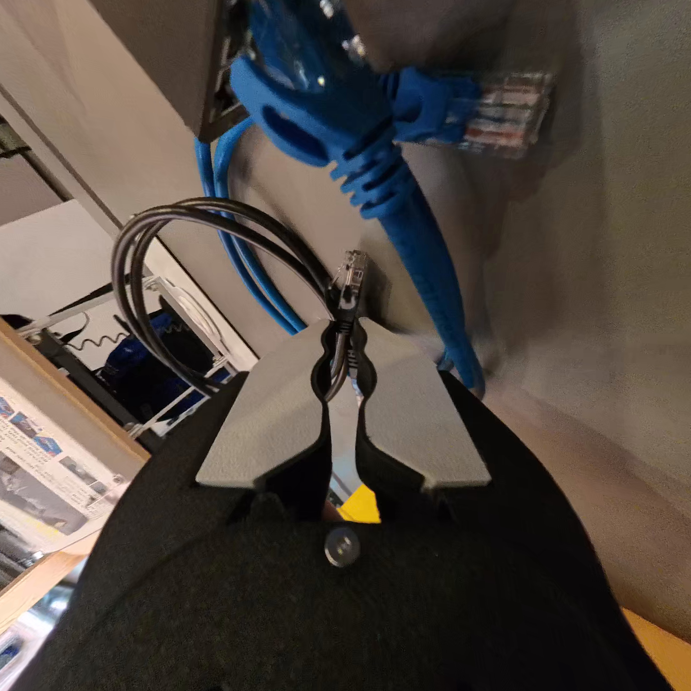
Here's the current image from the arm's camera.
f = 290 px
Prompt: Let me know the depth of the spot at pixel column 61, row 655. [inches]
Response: 1.6 inches

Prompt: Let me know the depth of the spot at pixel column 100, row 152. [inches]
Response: 9.7 inches

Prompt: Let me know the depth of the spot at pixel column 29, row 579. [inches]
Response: 75.2 inches

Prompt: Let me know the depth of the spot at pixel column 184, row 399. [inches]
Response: 73.5 inches

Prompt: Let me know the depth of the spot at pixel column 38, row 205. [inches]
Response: 150.1 inches

